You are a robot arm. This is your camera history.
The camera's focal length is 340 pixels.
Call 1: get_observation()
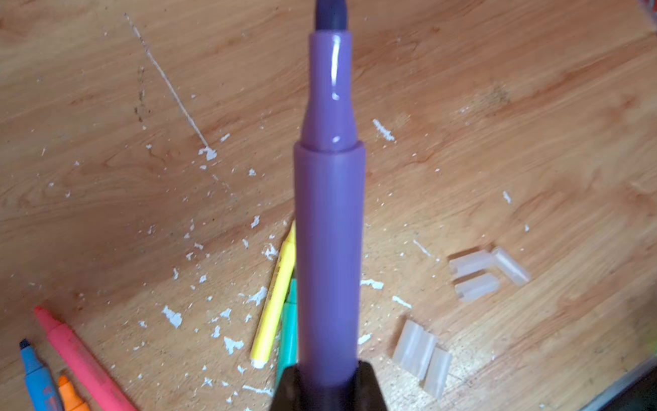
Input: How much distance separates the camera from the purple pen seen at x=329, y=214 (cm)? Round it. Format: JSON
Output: {"answer_cm": 7}
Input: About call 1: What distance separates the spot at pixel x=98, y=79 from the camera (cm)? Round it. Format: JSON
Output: {"answer_cm": 32}
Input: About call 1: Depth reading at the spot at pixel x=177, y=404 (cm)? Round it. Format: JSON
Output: {"answer_cm": 28}
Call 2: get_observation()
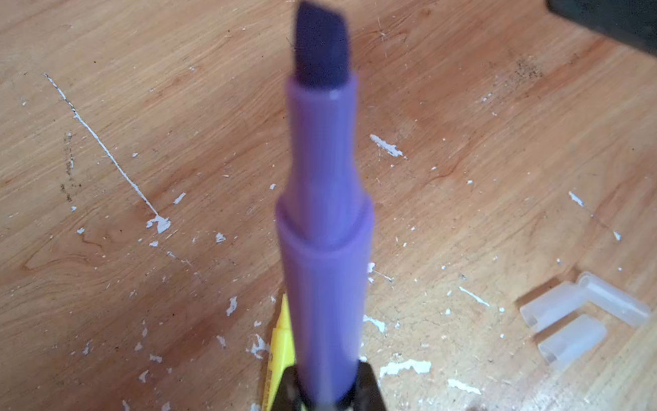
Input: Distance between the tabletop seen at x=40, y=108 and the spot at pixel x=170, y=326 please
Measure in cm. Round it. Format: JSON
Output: {"answer_cm": 21}
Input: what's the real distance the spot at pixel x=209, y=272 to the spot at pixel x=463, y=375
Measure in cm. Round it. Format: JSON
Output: {"answer_cm": 17}
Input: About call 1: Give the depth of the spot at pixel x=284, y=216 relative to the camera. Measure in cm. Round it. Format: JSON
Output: {"answer_cm": 32}
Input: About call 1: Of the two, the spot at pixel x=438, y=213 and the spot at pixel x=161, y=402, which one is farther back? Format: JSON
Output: {"answer": "spot at pixel x=438, y=213"}
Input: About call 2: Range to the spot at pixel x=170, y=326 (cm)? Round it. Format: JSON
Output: {"answer_cm": 22}
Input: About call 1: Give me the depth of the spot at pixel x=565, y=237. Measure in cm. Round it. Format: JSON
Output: {"answer_cm": 34}
